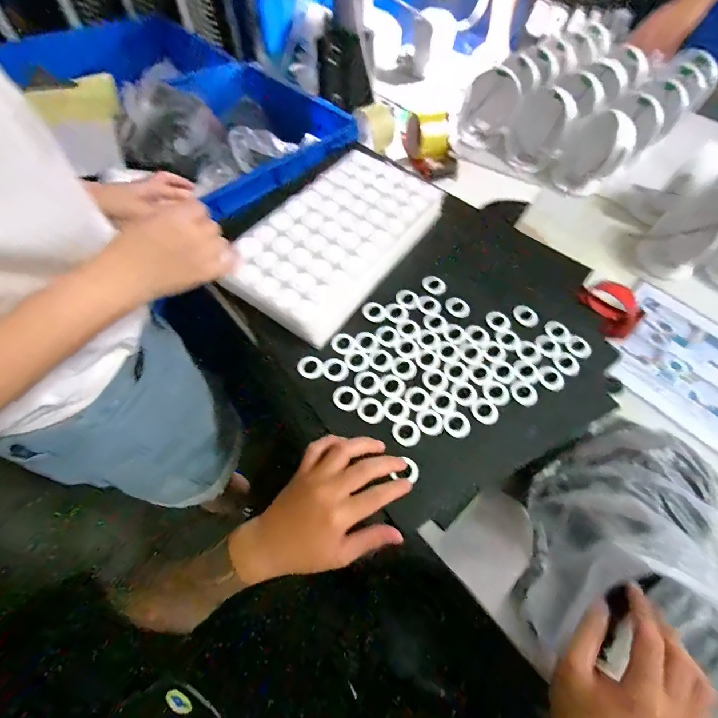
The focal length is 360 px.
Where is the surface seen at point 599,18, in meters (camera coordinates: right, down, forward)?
(0.618, -0.873, 0.929)

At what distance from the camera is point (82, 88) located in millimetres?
750

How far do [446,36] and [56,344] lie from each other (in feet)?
3.914

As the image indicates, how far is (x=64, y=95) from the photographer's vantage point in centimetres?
72.8

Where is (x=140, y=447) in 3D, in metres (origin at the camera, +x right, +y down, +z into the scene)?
(-0.286, 0.116, 0.473)

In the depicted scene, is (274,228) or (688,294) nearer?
(274,228)

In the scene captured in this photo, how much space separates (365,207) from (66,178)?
337 mm

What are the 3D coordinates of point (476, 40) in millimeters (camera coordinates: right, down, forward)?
(333, -904, 1027)

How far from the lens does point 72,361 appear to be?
0.356 metres

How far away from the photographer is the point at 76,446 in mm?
418

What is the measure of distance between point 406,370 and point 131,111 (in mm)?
703

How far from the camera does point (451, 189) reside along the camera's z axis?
2.356 feet

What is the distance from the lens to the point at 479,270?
24.25 inches

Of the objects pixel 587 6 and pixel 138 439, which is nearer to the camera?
pixel 138 439

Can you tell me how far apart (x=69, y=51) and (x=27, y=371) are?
130.2 cm

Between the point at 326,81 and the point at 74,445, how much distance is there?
87.9cm

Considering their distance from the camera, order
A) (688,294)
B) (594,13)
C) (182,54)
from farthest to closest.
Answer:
(182,54), (594,13), (688,294)

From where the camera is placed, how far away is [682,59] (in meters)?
0.790

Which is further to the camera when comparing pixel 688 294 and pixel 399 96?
pixel 399 96

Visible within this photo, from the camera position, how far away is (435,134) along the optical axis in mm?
709

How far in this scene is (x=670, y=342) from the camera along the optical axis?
0.549 m

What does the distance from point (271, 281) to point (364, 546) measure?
31.9 centimetres

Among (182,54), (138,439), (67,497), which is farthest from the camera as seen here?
(182,54)
